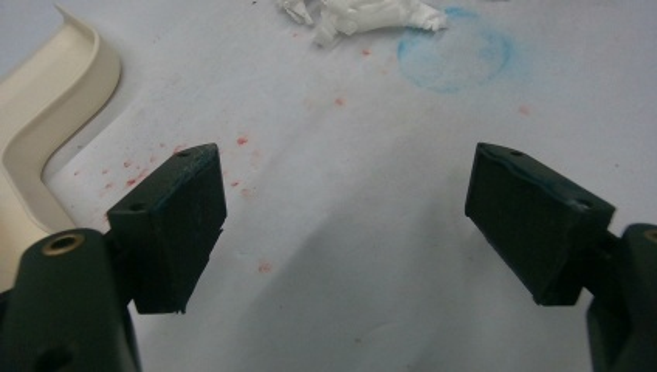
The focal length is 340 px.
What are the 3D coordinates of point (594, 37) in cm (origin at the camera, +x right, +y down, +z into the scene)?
(10.2, -5.7, 12.9)

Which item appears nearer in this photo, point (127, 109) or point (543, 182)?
point (543, 182)

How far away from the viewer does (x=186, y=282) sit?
0.257 ft

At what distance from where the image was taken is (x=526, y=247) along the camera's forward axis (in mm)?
77

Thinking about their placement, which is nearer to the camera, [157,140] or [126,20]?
[157,140]

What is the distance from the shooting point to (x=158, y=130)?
162mm

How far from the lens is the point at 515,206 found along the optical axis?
7.9 cm

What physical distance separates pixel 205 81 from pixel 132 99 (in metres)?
0.04

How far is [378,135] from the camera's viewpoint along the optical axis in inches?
5.20

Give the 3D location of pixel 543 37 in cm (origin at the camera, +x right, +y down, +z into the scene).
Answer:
(8.6, -6.0, 13.4)

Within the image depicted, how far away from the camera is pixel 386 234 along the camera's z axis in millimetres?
113

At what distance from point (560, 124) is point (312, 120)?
3.62 inches

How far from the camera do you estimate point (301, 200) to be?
12.7 cm

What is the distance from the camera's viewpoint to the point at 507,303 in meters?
0.10

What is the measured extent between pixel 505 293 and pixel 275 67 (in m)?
0.14

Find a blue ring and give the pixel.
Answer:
(454, 59)

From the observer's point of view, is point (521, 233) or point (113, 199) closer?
point (521, 233)

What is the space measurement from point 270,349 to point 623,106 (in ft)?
0.47
